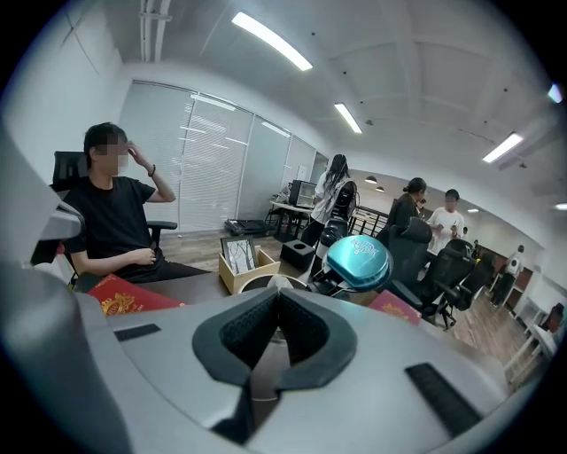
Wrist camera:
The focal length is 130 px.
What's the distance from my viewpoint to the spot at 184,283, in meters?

Looks like 0.330 meters.

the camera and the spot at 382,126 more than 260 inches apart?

No

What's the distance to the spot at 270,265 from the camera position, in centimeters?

It's 39.3 centimeters away.

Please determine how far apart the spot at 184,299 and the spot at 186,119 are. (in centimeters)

It's about 249.4 centimeters.

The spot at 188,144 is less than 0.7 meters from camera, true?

No

